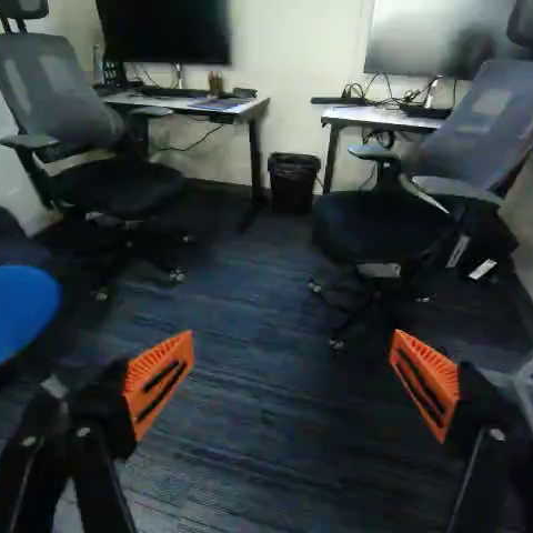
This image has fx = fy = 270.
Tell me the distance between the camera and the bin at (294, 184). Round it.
Roughly 1.9 m from the viewpoint.
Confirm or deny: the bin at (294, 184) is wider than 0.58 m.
No
